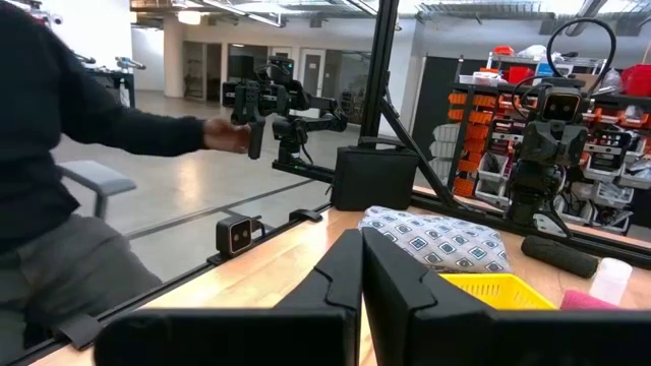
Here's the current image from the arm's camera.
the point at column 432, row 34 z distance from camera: 457 centimetres
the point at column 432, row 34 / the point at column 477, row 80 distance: 263 centimetres
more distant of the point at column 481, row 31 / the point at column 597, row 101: the point at column 481, row 31
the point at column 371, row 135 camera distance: 81 centimetres
